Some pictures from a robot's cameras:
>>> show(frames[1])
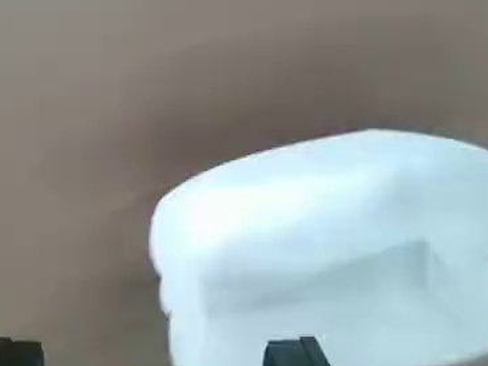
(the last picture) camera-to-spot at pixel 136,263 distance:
24.3 cm
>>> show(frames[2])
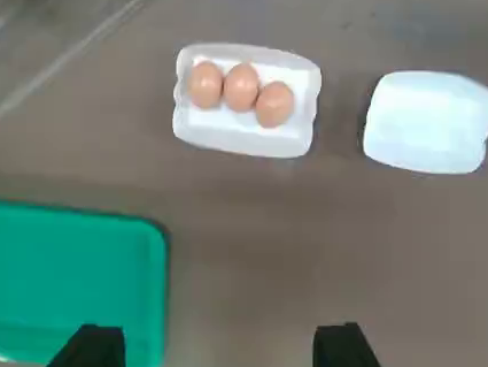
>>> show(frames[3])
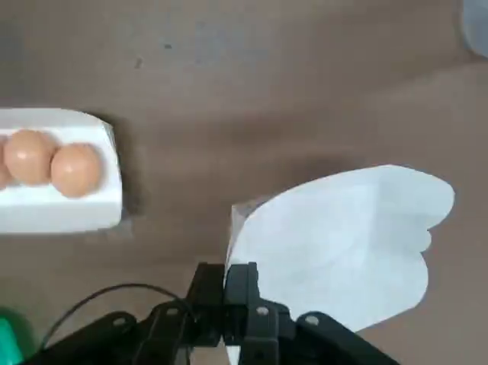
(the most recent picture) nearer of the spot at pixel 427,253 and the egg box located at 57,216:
the egg box located at 57,216
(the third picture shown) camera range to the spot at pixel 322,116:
31.7 cm
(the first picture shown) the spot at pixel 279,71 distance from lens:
22.4 cm
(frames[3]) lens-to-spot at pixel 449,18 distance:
29.2 cm
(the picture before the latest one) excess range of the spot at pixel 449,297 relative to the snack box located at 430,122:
8.8 cm
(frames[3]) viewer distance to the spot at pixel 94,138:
30.8 cm
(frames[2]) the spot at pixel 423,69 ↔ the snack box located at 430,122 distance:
6.5 cm
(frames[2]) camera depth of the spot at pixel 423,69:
53.7 cm
